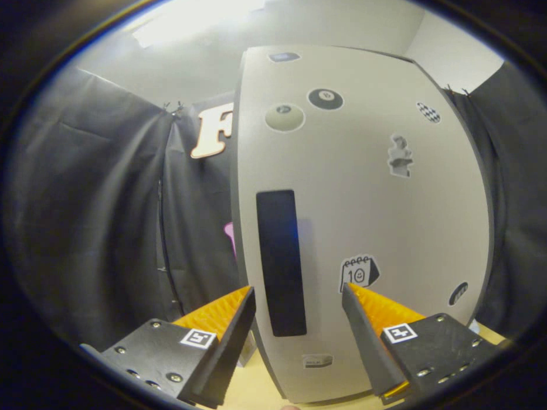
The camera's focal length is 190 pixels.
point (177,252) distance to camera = 70.9 centimetres
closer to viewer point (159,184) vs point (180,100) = point (159,184)
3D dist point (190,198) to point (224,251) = 28.7 centimetres
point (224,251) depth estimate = 71.3 centimetres
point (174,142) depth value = 81.4 centimetres
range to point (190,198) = 75.4 centimetres
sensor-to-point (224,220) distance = 73.7 centimetres
